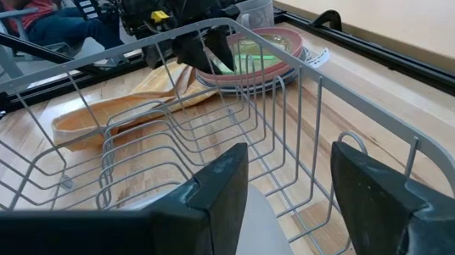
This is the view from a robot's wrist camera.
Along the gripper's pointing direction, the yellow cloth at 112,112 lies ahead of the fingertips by 31.1 centimeters.
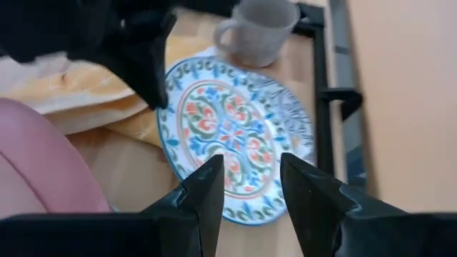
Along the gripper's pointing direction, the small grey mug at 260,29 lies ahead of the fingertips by 26.8 centimeters.
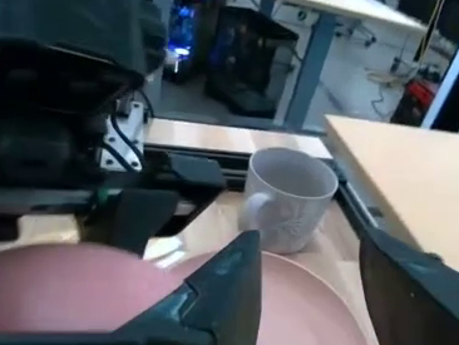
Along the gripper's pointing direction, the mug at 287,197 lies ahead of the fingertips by 30.2 centimeters.
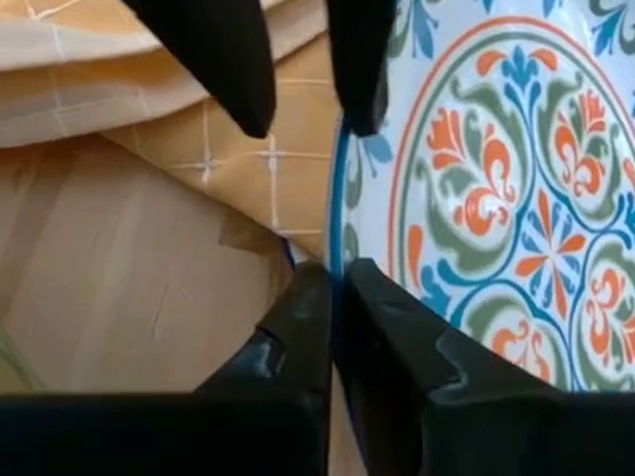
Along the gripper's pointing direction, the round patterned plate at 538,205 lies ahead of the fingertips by 5.1 centimeters.
